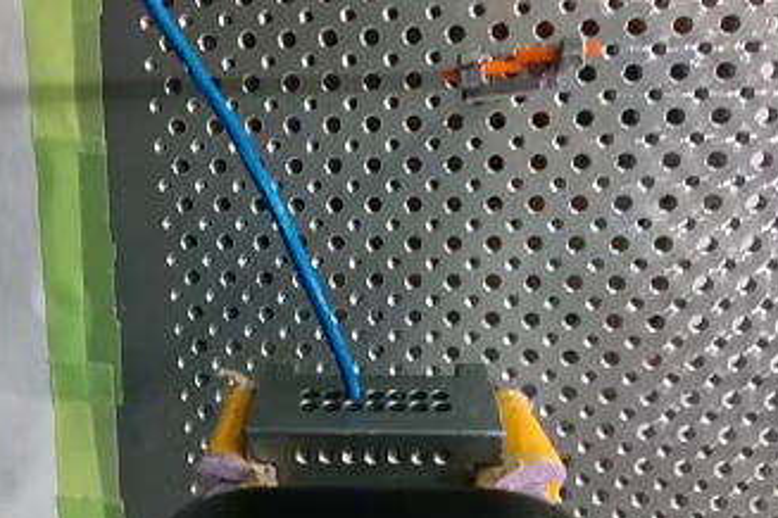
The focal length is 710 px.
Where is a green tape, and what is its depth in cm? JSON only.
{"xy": [84, 364], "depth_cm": 41.2}
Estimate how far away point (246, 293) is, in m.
0.388
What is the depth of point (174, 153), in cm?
36.9
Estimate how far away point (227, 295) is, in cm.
38.7
